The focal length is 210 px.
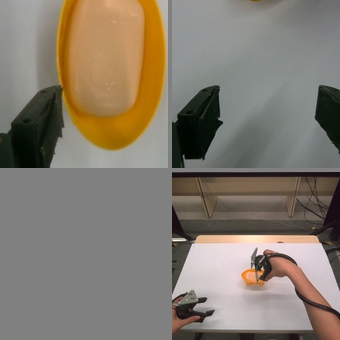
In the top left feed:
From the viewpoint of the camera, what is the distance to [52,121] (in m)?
0.085

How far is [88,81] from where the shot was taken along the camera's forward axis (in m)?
0.147

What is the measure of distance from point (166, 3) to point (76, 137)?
159 millimetres

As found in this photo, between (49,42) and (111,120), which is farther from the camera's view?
(49,42)

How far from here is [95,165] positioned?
0.199 metres

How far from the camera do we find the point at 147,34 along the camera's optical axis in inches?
6.64

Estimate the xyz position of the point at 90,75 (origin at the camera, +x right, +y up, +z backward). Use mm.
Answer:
(5, 6, -147)

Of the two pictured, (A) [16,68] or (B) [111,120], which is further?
(A) [16,68]

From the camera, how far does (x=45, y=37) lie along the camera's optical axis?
0.182m

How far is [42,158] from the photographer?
0.073 metres

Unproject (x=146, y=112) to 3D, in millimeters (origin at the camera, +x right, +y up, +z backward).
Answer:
(51, -23, -161)

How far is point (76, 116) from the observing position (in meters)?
0.148

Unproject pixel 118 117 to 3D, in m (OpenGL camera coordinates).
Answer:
(0.027, -0.026, -0.159)

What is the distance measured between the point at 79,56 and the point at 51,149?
7.9 cm

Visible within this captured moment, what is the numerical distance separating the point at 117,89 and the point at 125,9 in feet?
0.191

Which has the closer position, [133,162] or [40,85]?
[40,85]

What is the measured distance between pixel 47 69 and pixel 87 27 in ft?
0.189

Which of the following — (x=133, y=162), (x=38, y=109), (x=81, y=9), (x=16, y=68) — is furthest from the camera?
(x=133, y=162)

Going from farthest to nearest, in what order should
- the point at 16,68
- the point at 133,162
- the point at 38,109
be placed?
the point at 133,162 > the point at 16,68 > the point at 38,109

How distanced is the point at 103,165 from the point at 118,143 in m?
0.065

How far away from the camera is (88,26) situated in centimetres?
14.6

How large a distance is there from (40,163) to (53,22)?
13.7 centimetres

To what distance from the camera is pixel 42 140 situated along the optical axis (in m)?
0.074
